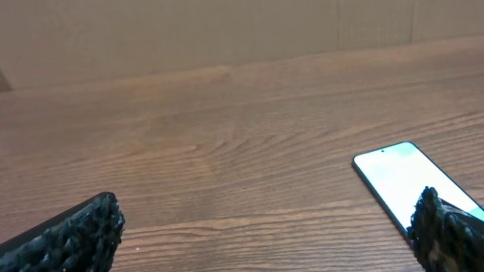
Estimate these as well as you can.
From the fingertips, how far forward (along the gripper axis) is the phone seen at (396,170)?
About 19.1 cm.
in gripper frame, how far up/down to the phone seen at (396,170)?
Down 13.7 cm.
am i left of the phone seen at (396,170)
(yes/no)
Yes.
